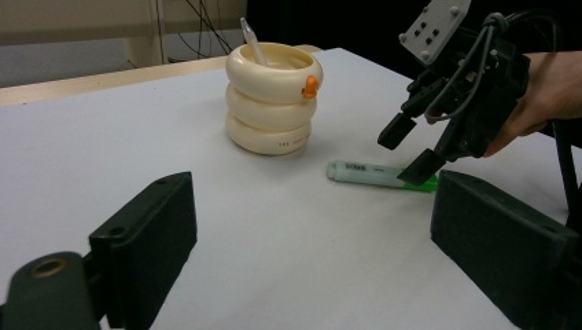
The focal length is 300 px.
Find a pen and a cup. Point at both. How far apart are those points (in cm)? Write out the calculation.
Pen: pixel (247, 30), depth ≈ 31.6 cm
Cup: pixel (272, 90), depth ≈ 28.3 cm
Gap in the image plane ≈ 7.7 cm
Depth gap = 31.6 - 28.3 = 3.3 cm
Distance = √(gap in the image plane² + depth gap²) = √(7.7² + 3.3²) = 8.4 cm
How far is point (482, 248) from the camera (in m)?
0.079
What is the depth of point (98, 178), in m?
0.273
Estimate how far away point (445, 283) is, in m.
0.241
